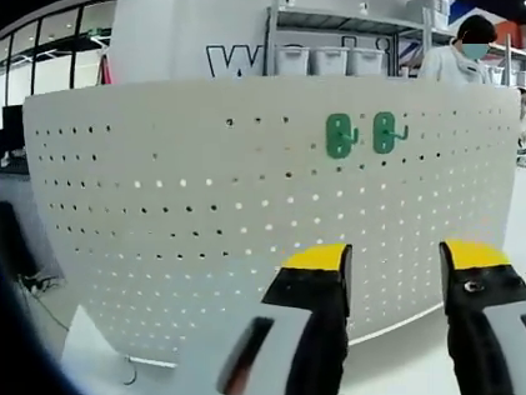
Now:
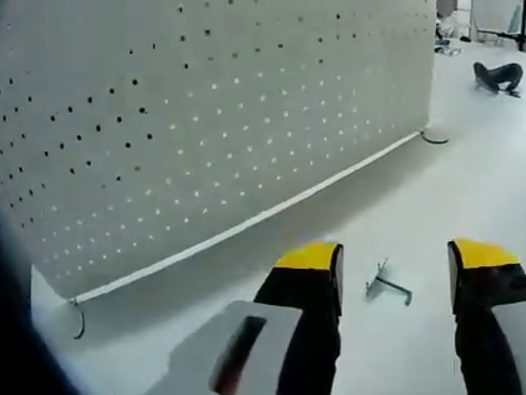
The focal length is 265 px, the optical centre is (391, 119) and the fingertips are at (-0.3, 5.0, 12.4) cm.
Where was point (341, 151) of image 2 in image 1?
[413, 292]
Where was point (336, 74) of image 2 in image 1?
[415, 230]
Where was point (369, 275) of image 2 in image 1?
out of view
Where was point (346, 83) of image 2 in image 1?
[424, 236]
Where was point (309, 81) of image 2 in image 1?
[389, 239]
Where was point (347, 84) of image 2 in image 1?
[425, 237]
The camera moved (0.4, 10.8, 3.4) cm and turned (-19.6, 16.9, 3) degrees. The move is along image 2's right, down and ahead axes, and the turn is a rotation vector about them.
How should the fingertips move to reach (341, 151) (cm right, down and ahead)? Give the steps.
Same point in image 1: (413, 292)
Lens distortion: too large to triangulate
Depth by eye ≈ 37.0 cm
Right of the camera = (x - centre x) · depth / focal length = (341 - 391) · 37.0 / 265 = -7.0 cm
Down from the camera = (y - centre y) · depth / focal length = (151 - 119) · 37.0 / 265 = 4.5 cm
Offset = (right, down, depth) - fingertips = (-7.0, 4.5, 37.0) - (-0.3, 5.0, 12.4) = (-6.7, -0.5, 24.6) cm
Between the fingers? no
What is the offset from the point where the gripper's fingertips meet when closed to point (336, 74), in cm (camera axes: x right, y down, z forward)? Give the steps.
Same point in image 1: (415, 230)
Lens distortion: too large to triangulate
Depth by eye ≈ 32.0 cm
Right of the camera ≈ -6.8 cm
Down from the camera ≈ -5.6 cm
Offset = (right, down, depth) - fingertips = (-6.8, -5.6, 32.0) - (-0.3, 5.0, 12.4) = (-6.5, -10.6, 19.6) cm
Between the fingers? no
